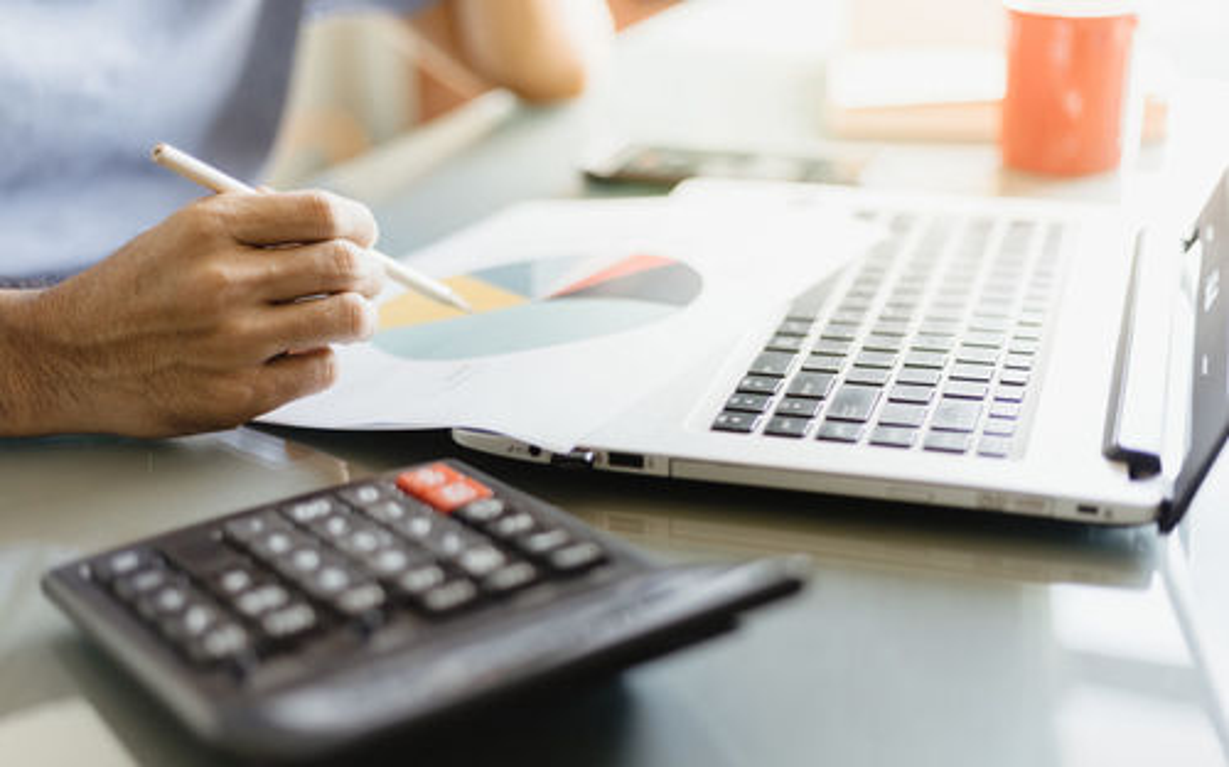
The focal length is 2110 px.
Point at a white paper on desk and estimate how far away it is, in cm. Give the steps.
Position in the image: (588, 362)
Endpoints: (269, 421), (859, 224)
Apparent span = √((859 − 269)² + (421 − 224)²) = 622 px
Physical span ≈ 23.4 cm
Distance = focal length × physical span / apparent span = 2110 × 23.4 / 622 = 79.4 cm
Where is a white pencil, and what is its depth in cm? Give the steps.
Position in the image: (237, 185)
Endpoints: (153, 148), (470, 308)
Apparent span = √((470 − 153)² + (308 − 148)²) = 355 px
Physical span ≈ 12.8 cm
Distance = focal length × physical span / apparent span = 2110 × 12.8 / 355 = 76.1 cm
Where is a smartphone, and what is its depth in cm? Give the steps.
Position in the image: (716, 165)
Endpoints: (586, 163), (861, 168)
Apparent span = √((861 − 586)² + (168 − 163)²) = 275 px
Physical span ≈ 13.9 cm
Distance = focal length × physical span / apparent span = 2110 × 13.9 / 275 = 106.7 cm
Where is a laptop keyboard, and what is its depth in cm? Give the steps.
Position in the image: (913, 342)
Endpoints: (718, 431), (1060, 266)
Apparent span = √((1060 − 718)² + (431 − 266)²) = 380 px
Physical span ≈ 13.7 cm
Distance = focal length × physical span / apparent span = 2110 × 13.7 / 380 = 76.1 cm
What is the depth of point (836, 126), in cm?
112.4
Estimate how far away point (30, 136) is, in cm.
99.6
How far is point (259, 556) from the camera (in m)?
0.612
